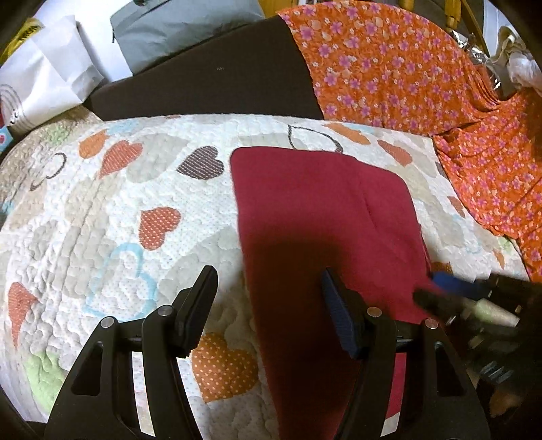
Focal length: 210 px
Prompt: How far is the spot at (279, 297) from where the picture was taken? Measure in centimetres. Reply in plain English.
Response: From the viewpoint of this photo, the spot at (279, 297) is 12.7 centimeters away.

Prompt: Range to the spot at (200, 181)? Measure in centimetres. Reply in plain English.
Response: The spot at (200, 181) sits 27.5 centimeters from the camera.

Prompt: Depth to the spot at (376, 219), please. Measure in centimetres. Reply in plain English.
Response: From the lens, the spot at (376, 219) is about 16.9 centimeters away.

